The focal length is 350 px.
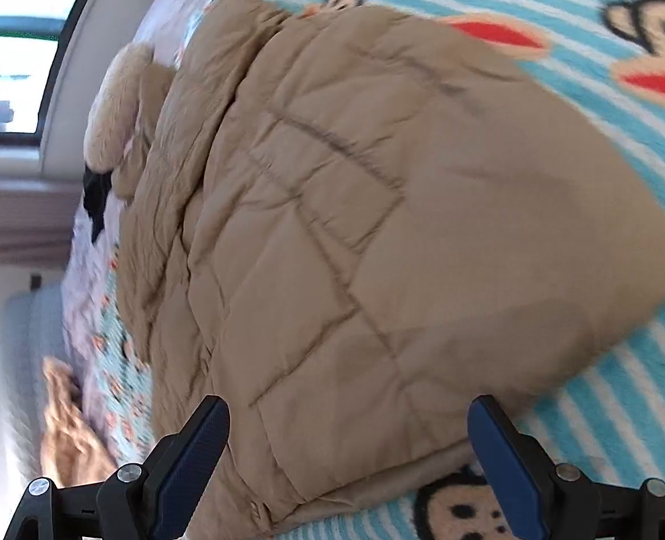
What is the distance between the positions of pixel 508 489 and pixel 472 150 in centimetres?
11.8

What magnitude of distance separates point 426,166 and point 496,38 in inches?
3.62

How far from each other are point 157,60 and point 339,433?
862 millimetres

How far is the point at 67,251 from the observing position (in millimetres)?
1982

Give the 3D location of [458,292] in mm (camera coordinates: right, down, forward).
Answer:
(47, 8, 126)

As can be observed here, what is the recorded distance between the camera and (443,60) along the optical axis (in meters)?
0.14

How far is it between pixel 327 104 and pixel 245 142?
92 millimetres

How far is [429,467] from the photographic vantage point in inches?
5.04

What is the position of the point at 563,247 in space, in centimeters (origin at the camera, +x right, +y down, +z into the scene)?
(7.4, -0.9, 9.6)

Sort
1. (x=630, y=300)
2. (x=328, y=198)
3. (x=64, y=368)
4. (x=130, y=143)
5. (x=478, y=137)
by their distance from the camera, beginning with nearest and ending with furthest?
1. (x=630, y=300)
2. (x=478, y=137)
3. (x=328, y=198)
4. (x=130, y=143)
5. (x=64, y=368)

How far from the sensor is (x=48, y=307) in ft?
4.70

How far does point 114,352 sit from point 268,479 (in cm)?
74.7

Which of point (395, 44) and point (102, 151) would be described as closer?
point (395, 44)

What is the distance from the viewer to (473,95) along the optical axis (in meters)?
0.12

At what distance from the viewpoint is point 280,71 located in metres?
0.23

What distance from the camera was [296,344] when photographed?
18.3 centimetres

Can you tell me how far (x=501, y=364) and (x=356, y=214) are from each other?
9.5cm

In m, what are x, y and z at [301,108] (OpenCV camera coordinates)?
(-0.020, -0.104, 0.208)

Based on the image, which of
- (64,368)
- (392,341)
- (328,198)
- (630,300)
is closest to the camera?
(630,300)

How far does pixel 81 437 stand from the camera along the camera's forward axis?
0.84 metres

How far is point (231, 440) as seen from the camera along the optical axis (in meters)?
0.22

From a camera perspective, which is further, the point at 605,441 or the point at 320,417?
the point at 320,417
